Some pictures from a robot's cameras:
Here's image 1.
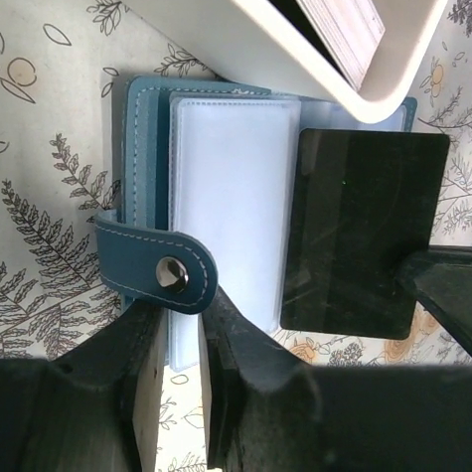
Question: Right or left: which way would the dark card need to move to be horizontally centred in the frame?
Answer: left

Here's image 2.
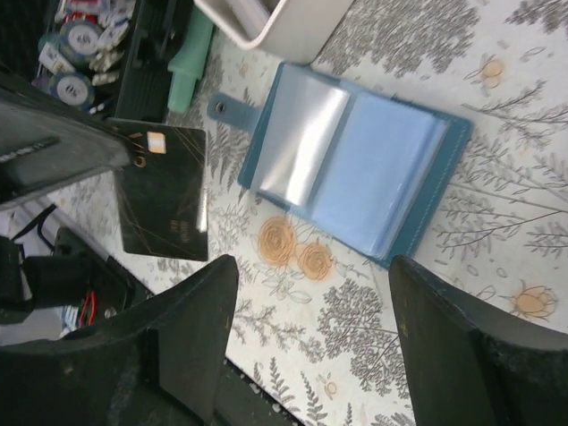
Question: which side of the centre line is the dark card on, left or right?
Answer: left

